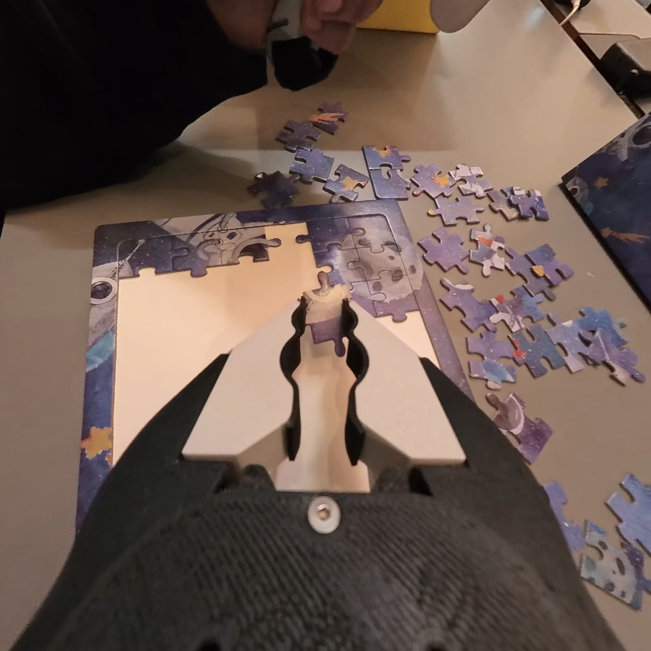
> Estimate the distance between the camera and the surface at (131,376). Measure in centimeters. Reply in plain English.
15.0 cm from the camera.
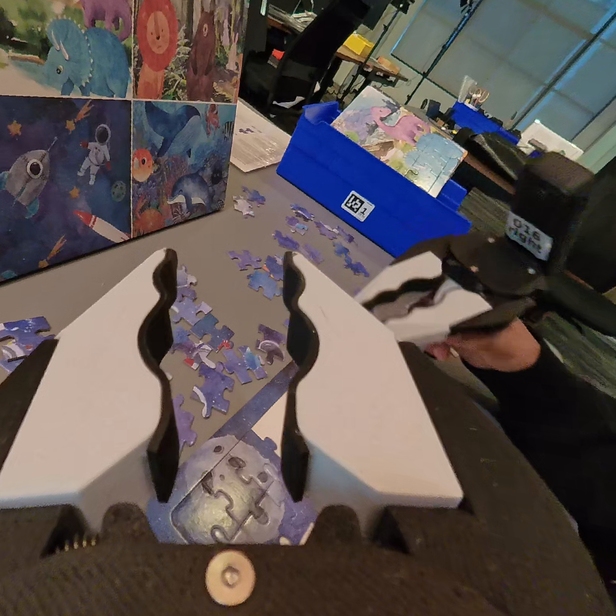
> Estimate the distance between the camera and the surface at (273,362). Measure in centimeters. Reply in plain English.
33.4 cm from the camera.
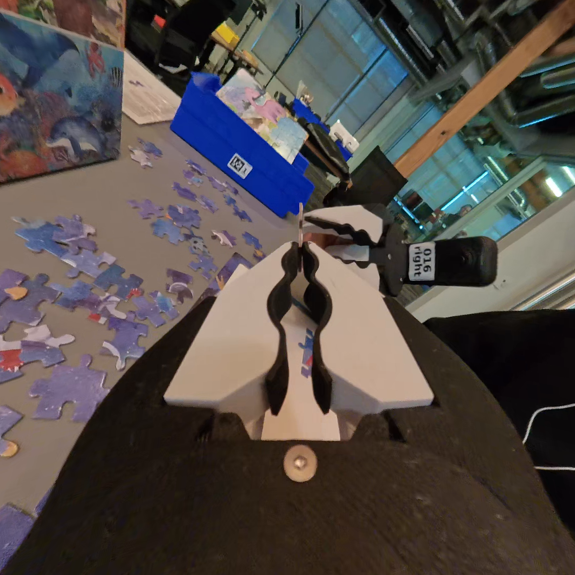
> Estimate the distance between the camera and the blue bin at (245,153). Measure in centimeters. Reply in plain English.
52.4 cm from the camera.
